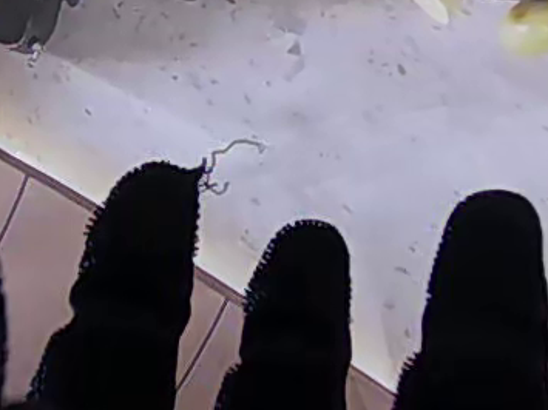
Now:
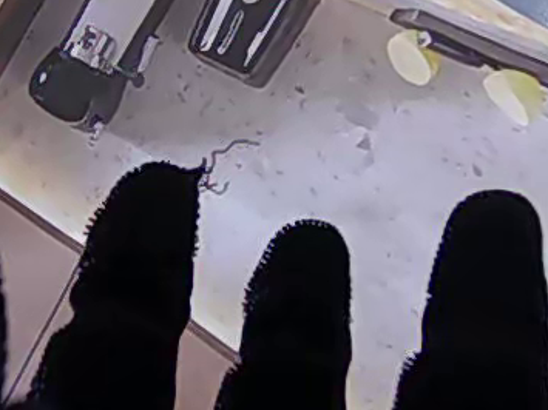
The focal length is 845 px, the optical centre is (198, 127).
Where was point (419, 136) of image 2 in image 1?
[346, 39]
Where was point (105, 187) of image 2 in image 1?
[50, 107]
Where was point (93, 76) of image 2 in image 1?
out of view
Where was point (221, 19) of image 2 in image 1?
out of view
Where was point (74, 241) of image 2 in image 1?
[23, 161]
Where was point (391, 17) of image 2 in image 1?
out of view
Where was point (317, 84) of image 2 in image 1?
out of view
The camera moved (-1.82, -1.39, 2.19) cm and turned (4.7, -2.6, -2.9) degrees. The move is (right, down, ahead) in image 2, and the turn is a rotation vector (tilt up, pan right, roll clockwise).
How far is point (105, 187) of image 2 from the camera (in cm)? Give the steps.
Same point in image 1: (50, 107)
Lens distortion: small
With the camera's turn undone = (50, 107) rotated by (-4.7, 2.6, 2.9) degrees = (89, 170)
Parallax in y = 170 - 187 = -17 px
Pixels from centre = 170 - 127 = 43 px
Depth = (focal length · move down - pixels from centre · move ahead) / parallax = (845 · (-1.39) - 43 · 2.19) / (-17) = (-1174.55 - 94.17) / (-17) = -1268.72 / (-17) = 74.6 cm
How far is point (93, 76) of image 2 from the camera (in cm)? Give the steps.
Same point in image 1: out of view, so can't triangulate
Depth by eye ≈ 78.7 cm
